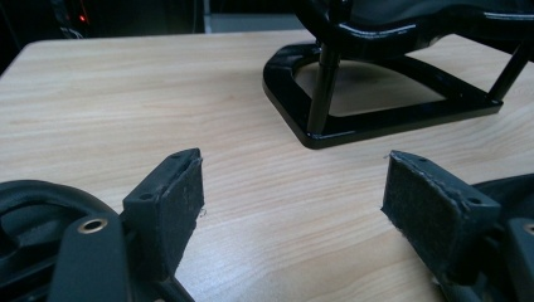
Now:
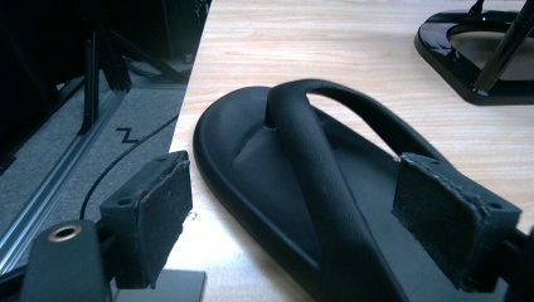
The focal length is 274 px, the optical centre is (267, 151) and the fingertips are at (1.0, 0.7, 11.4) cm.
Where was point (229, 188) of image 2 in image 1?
out of view
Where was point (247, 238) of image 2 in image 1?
out of view
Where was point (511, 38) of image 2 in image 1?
[323, 79]
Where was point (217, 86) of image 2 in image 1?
out of view
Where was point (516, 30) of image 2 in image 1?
[325, 72]
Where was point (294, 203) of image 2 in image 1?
out of view
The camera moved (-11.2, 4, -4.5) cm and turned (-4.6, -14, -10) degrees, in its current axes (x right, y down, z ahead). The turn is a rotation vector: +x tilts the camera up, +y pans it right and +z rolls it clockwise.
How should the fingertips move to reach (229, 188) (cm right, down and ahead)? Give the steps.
Match in image 1: out of view, so can't triangulate
Depth ≈ 18.4 cm
Right of the camera = (x - centre x) × depth / focal length = (229 - 267) × 18.4 / 274 = -2.6 cm
Down from the camera = (y - centre y) × depth / focal length = (188 - 151) × 18.4 / 274 = 2.5 cm
From the fingertips = (right, down, depth) - fingertips = (-2.6, 2.5, 18.4) - (1.0, 0.7, 11.4) = (-3.6, 1.8, 7.0) cm
Between the fingers? no
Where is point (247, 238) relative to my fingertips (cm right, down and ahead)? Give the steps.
Match in image 1: out of view, so can't triangulate
Depth ≈ 17.6 cm
Right of the camera = (x - centre x) × depth / focal length = (247 - 267) × 17.6 / 274 = -1.3 cm
Down from the camera = (y - centre y) × depth / focal length = (238 - 151) × 17.6 / 274 = 5.6 cm
From the fingertips = (right, down, depth) - fingertips = (-1.3, 5.6, 17.6) - (1.0, 0.7, 11.4) = (-2.3, 4.9, 6.2) cm
Between the fingers? no
